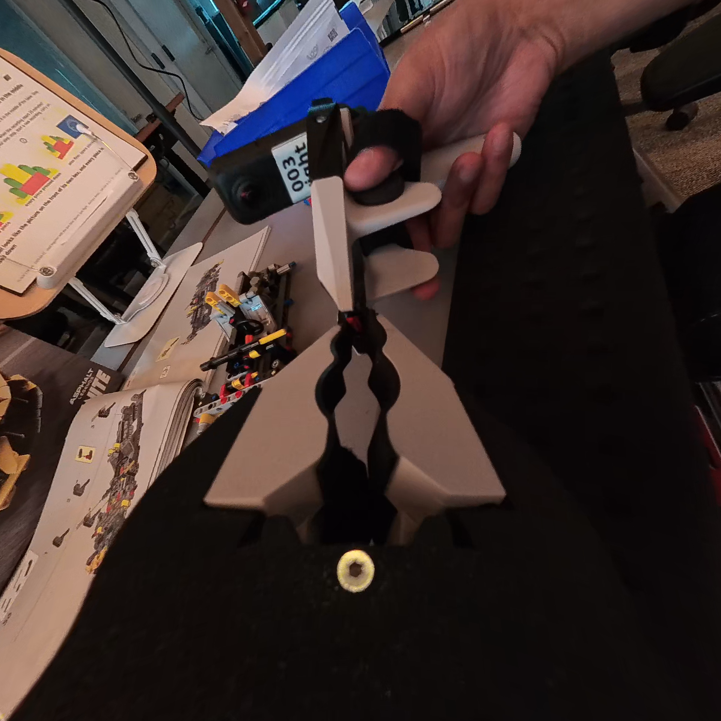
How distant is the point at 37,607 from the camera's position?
10.65 inches

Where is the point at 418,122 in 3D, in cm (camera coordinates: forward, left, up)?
(15.4, -2.9, 12.1)

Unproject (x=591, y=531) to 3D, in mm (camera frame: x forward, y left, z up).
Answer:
(59, -45, -33)

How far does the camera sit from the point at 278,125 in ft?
1.399

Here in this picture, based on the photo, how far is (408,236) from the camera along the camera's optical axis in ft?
0.638

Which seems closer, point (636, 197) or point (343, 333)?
point (343, 333)

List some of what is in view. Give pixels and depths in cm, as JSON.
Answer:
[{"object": "table", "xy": [410, 312], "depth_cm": 23.0}, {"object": "open instruction booklet", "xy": [116, 469], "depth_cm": 30.5}]

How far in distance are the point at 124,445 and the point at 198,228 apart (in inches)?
20.06

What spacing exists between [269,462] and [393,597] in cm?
3.9

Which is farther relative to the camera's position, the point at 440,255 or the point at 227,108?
the point at 227,108

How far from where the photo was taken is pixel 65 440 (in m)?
0.356

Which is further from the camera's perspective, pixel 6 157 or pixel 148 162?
pixel 148 162

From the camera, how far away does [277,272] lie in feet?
1.102

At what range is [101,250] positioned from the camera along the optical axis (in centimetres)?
181.2

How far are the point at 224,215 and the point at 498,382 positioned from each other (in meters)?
0.637

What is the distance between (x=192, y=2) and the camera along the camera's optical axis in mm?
4054

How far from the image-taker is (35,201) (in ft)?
1.292

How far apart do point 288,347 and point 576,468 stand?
22.2 centimetres
